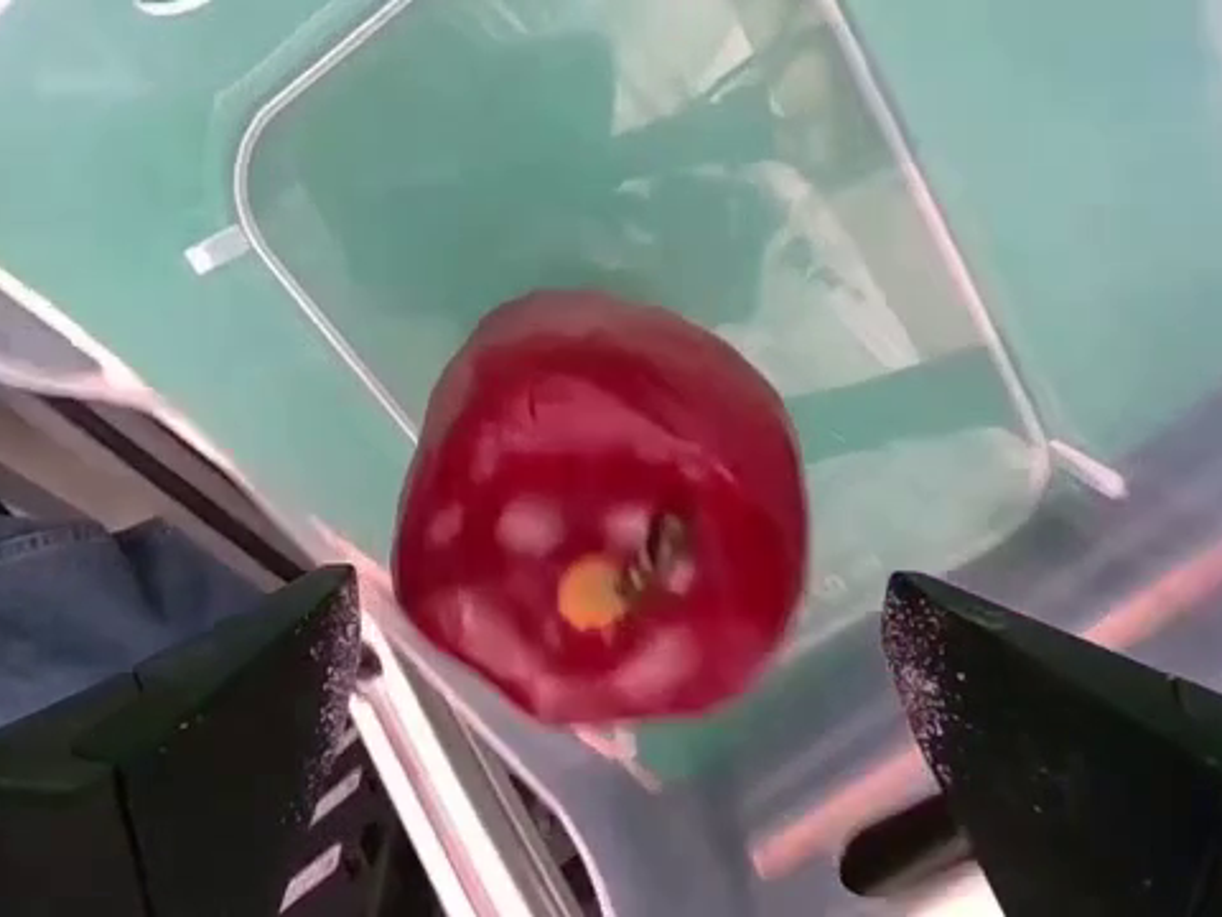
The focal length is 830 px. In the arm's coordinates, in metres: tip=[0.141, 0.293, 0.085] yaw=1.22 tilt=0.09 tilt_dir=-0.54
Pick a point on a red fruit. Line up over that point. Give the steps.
Red fruit: pixel (599, 505)
Going straight down, the gripper lands at: (630, 595)
Error right in the image ≈ -0.005 m
Error up in the image ≈ 0.013 m
Image right, in the arm's axes = (cos(yaw), sin(yaw)) = (cos(1.22), sin(1.22)) = (0.344, 0.939)
Image up, in the arm's axes = (-sin(yaw), cos(yaw)) = (-0.939, 0.344)
Move = error right × image right + error up × image up = -0.005 × (0.344, 0.939) + 0.013 × (-0.939, 0.344) = (-0.014, 0.000) m
New position = tip + move = (0.141, 0.293) + (-0.014, 0.000) = (0.127, 0.293) m
Distance to move = √((-0.014)² + 0.000²) = 0.014 m
Lined up to begin with (within 0.02 m)? 0.014 < 0.02, so yes
